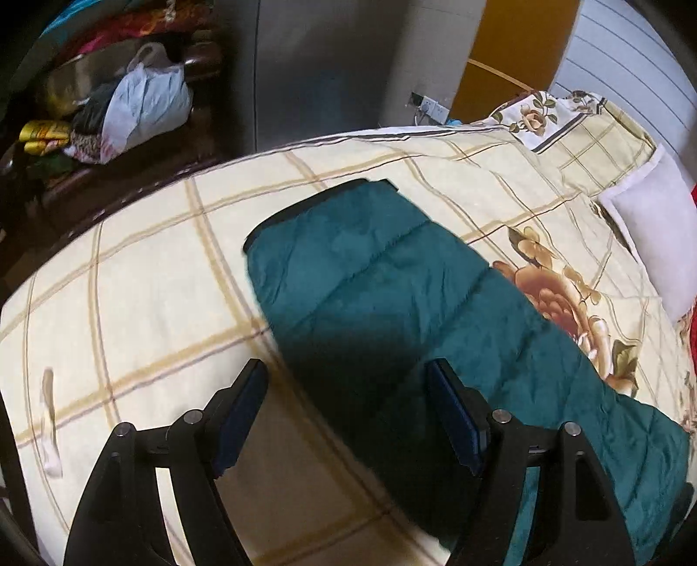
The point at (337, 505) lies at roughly 3.2 inches from the camera.
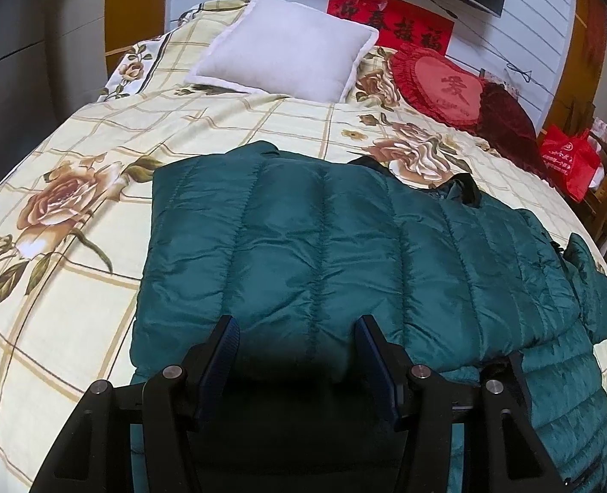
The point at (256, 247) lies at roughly 5.4 inches from the camera.
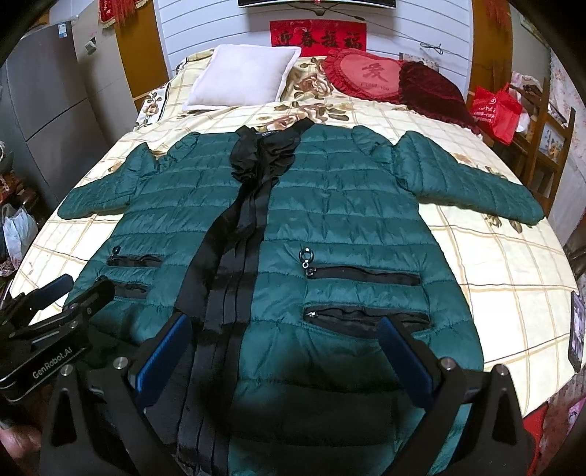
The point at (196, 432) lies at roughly 4.6 inches from the camera.
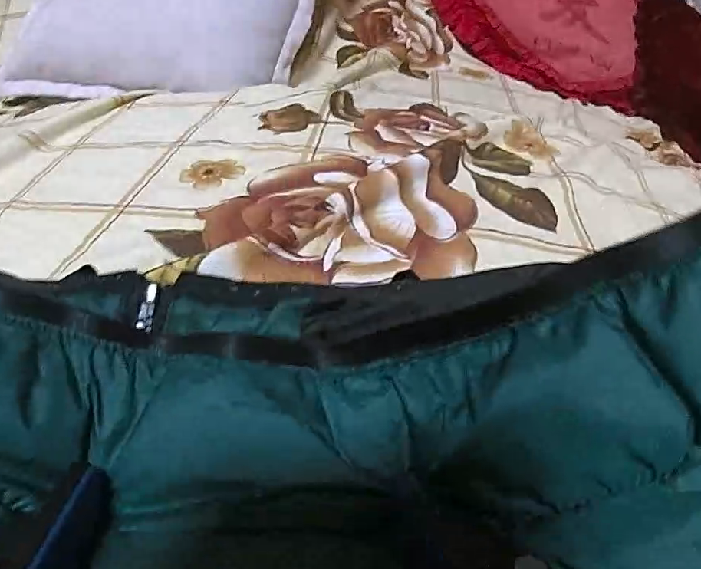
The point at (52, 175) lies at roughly 12.5 inches from the camera.
